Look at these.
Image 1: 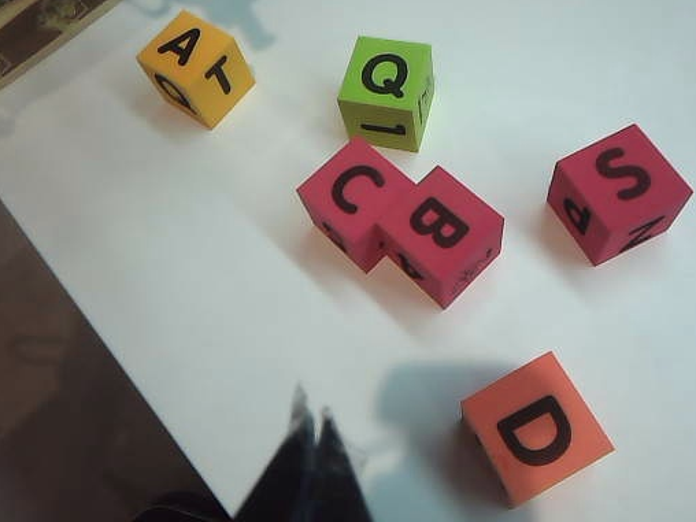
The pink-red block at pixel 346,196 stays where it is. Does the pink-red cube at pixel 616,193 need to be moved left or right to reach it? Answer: left
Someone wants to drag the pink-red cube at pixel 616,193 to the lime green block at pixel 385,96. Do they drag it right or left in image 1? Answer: left
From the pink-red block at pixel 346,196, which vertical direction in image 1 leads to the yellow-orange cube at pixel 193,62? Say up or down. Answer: up
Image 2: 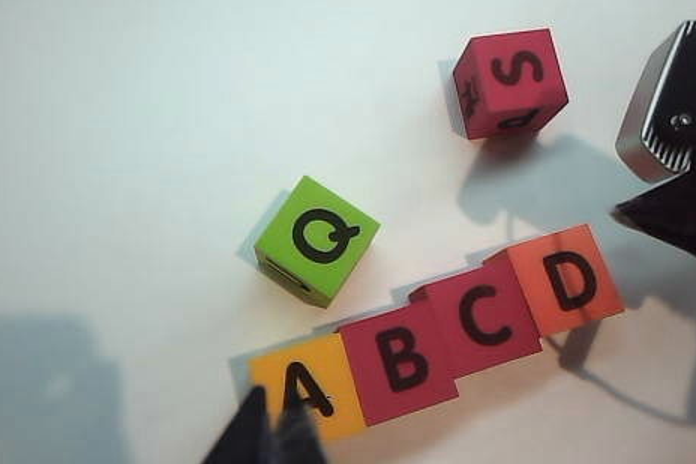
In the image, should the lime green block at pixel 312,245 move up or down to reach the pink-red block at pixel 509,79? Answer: up
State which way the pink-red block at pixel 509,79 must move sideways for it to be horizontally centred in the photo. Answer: left
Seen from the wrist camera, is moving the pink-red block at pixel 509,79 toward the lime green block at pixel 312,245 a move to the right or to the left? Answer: left
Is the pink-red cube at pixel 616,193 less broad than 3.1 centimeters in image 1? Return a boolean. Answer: false
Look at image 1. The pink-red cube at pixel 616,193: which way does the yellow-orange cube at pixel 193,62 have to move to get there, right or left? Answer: right
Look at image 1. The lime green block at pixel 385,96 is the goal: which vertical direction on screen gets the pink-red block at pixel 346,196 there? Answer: up
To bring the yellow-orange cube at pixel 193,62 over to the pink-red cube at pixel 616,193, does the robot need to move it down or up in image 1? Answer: down
